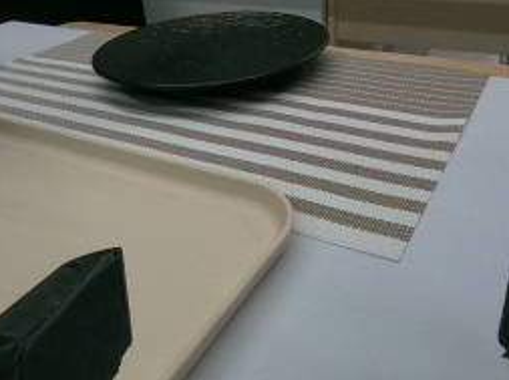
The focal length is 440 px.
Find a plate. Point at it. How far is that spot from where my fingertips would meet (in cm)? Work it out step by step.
Where the fingertips would meet: at (311, 262), depth ≈ 11.2 cm
Plate: at (208, 45), depth ≈ 42.3 cm
Forward = object depth - fingertip depth = 42.3 - 11.2 = 31.1 cm
Right of the fingertips ≈ -7.5 cm
Down from the fingertips ≈ -19.2 cm
Straight-line distance = √(forward² + right² + down²) = √(31.1² + (-7.5)² + (-19.2)²) = 37.3 cm
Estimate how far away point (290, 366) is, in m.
0.16
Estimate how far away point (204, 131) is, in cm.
30.3
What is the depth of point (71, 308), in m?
0.07
